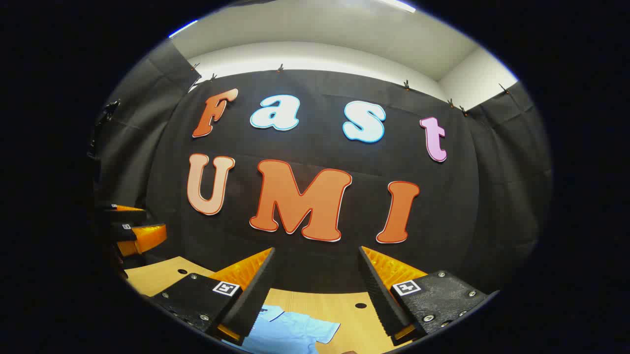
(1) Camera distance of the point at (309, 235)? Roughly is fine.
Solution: 54 cm.
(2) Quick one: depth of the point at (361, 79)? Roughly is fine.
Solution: 68 cm.
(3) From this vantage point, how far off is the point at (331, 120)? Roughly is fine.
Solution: 61 cm.
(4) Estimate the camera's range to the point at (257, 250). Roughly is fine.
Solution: 53 cm.
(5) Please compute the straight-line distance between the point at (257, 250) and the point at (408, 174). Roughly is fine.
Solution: 71 cm.
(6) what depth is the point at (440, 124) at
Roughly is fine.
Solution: 66 cm.
